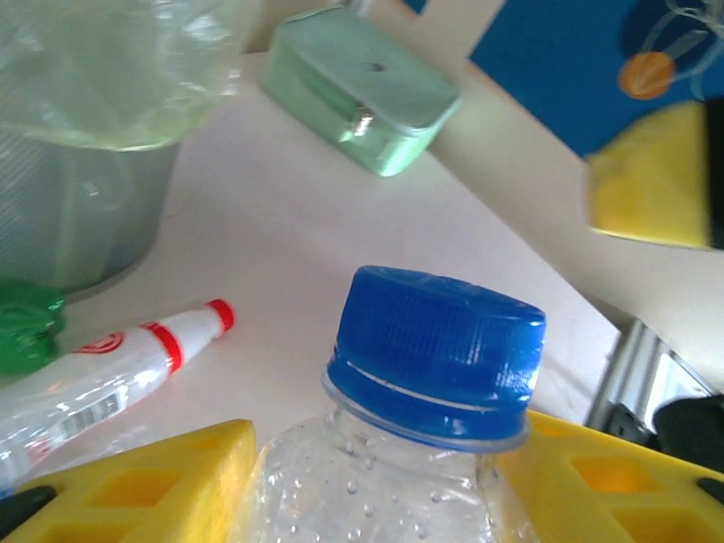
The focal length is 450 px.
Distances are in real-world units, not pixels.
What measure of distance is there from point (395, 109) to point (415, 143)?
0.175ft

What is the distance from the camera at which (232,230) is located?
0.473m

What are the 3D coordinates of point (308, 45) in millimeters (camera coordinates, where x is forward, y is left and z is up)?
(599, 74, 305)

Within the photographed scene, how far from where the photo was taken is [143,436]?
1.063ft

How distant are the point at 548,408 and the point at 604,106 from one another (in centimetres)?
43.6

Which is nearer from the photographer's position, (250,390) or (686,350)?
(250,390)

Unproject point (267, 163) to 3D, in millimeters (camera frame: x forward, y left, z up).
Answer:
(559, 120, 135)

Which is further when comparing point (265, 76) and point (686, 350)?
point (686, 350)

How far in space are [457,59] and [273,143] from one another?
1.190ft

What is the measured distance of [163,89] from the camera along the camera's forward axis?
0.733ft

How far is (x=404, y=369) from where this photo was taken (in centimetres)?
5.6

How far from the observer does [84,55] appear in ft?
0.611

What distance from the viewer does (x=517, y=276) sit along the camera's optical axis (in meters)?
0.645

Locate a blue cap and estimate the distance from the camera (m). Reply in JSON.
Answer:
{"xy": [432, 354], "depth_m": 0.055}

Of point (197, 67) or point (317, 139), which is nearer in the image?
point (197, 67)

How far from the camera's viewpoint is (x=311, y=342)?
0.433 m

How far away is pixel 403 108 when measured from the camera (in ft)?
1.997

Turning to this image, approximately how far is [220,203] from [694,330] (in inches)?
28.24
